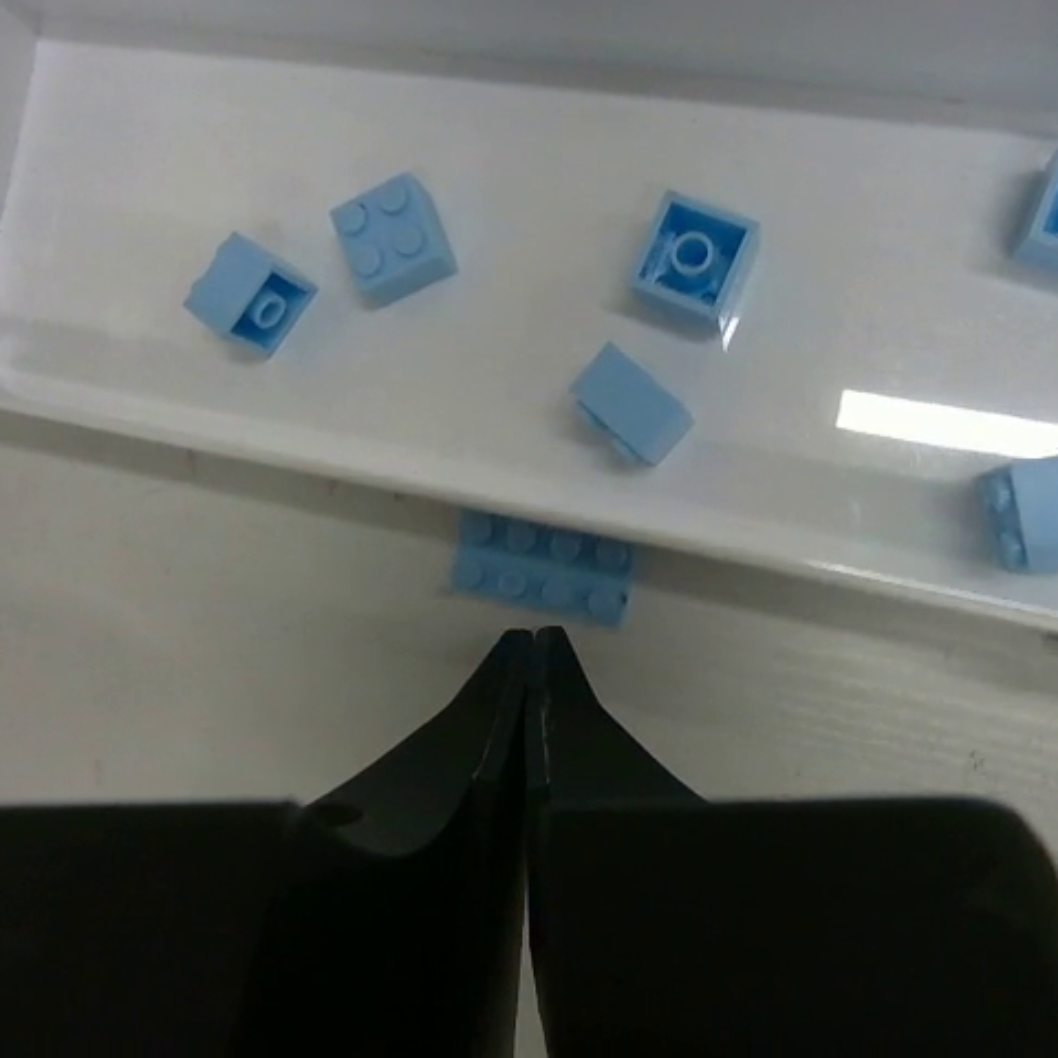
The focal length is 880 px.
> which way does the blue cube @ (x=250, y=296) need to move to get to the white tray @ (x=887, y=292)? left or right? Return JSON.
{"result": "right"}
> Is the small blue brick @ (x=393, y=241) under 0.041 meters wide? Return JSON.
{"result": true}
> To get to the small blue brick @ (x=393, y=241), must the white tray @ (x=887, y=292) move right or left in the picture? Return JSON.
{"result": "left"}
> Is the blue cube @ (x=250, y=296) narrow enough for gripper fingers that max out at 0.03 meters? Return JSON.
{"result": true}
